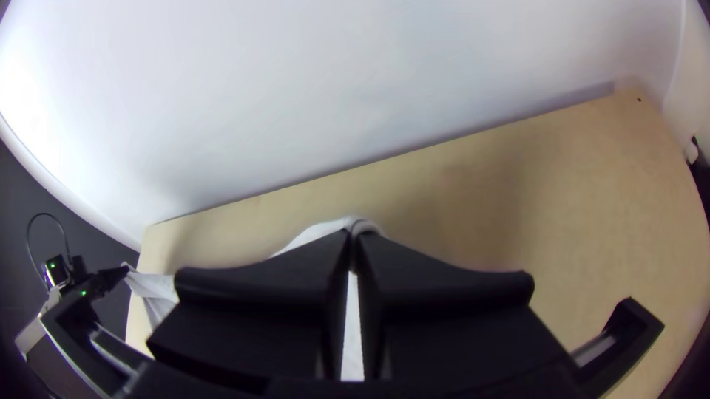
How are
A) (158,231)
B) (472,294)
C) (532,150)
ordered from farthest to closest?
1. (158,231)
2. (532,150)
3. (472,294)

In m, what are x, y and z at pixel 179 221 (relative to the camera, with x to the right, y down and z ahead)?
(-0.422, 0.128, 0.502)

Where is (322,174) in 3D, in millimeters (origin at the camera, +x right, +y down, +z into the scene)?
(-49, 9, 391)

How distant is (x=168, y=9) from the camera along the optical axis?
171mm

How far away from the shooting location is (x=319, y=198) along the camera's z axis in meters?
0.33

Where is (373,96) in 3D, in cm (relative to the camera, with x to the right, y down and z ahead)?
(2.3, -8.1, 27.7)

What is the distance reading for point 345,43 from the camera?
22.6 cm

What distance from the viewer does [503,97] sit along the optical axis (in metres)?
0.27

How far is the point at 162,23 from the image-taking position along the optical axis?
0.18 meters

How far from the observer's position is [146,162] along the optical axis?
0.37m

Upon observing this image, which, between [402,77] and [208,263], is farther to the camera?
[208,263]

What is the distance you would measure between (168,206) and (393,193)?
0.56 meters

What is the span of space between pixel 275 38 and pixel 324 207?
203 millimetres

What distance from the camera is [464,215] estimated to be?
22.3cm

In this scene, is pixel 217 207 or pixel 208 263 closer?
pixel 208 263

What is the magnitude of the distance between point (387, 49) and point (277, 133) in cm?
17.9

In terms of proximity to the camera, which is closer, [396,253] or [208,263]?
[396,253]

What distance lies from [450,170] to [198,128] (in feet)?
1.10

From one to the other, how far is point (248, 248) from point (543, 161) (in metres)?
0.39

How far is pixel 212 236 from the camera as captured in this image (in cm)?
39.7

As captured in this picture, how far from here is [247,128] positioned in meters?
0.32

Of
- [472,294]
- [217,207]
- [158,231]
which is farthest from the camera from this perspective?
[158,231]

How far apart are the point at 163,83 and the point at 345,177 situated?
0.903ft
